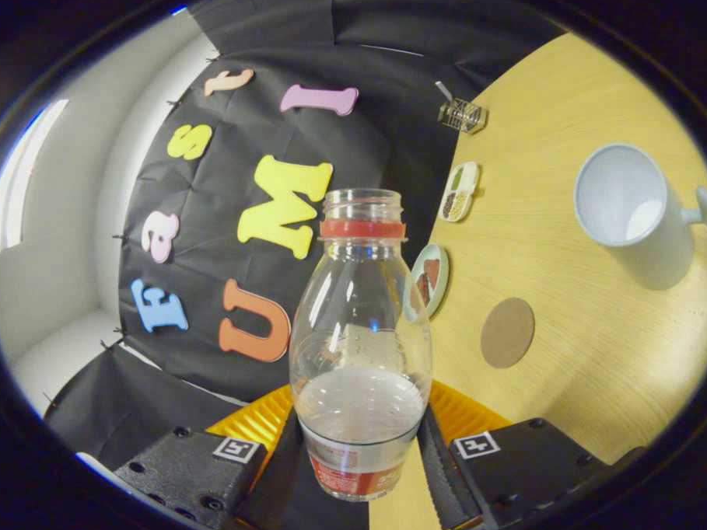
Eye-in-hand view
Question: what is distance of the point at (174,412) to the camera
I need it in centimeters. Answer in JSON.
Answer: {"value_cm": 67.5}

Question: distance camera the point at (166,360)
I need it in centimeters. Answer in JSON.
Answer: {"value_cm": 93.4}

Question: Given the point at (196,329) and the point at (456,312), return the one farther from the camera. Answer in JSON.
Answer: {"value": "point at (196,329)"}

